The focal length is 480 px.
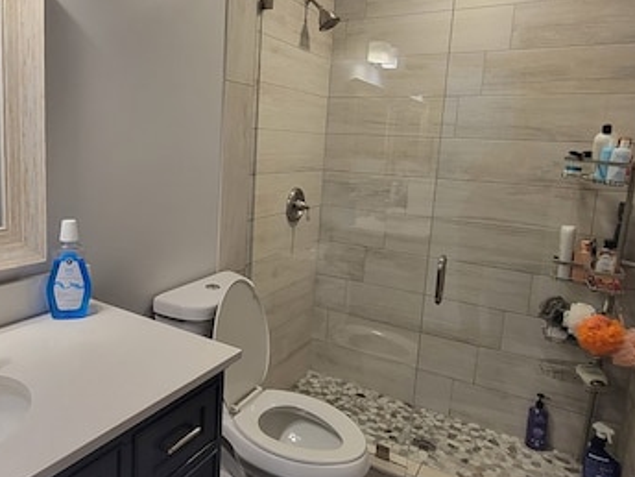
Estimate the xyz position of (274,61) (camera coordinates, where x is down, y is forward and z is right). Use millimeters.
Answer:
(-804, 2130, -208)

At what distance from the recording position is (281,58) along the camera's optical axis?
2177 millimetres

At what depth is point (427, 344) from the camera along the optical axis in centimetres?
265

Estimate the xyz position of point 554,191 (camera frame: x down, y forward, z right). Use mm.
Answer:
(-224, 2318, 1019)

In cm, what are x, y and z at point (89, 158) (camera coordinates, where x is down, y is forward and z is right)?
(-23, 127, -65)

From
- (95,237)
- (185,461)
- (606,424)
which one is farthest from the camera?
(606,424)

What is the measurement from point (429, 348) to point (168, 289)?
150 cm

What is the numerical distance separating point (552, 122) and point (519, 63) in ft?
0.99

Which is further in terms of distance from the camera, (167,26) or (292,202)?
(292,202)

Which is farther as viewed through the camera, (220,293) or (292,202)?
(292,202)

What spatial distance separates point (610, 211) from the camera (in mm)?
2262

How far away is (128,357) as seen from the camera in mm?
1060

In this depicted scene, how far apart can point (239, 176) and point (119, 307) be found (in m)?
0.77

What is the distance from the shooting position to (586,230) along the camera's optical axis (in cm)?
230

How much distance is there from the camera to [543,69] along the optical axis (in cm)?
225

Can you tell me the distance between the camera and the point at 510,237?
242 cm

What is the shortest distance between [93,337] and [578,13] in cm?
227

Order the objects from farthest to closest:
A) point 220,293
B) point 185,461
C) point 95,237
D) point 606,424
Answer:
1. point 606,424
2. point 220,293
3. point 95,237
4. point 185,461

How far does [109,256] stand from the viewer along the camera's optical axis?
141cm

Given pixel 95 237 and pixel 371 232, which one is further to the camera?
pixel 371 232

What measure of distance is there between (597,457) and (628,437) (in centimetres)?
15

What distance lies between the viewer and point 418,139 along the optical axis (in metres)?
2.48

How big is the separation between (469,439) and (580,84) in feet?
5.51
